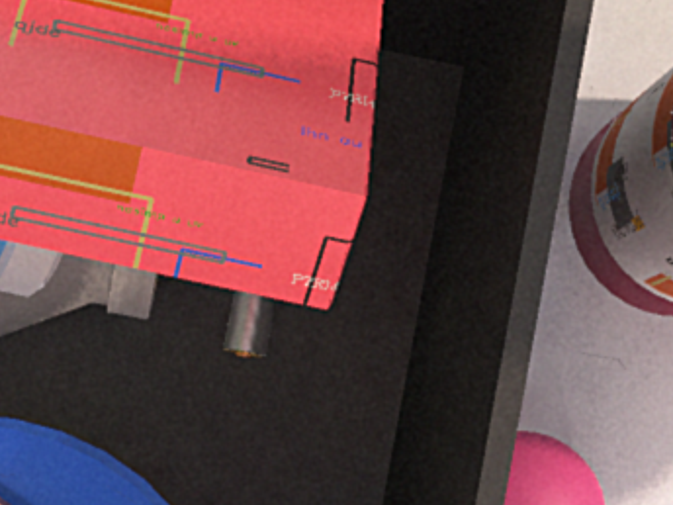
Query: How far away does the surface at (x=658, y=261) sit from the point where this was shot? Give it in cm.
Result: 63.3
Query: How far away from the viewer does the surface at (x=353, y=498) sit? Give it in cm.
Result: 69.5
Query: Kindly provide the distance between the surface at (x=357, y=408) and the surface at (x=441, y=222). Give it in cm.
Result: 7.0
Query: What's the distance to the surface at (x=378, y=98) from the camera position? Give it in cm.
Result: 71.1
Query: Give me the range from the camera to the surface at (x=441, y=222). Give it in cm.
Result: 68.6
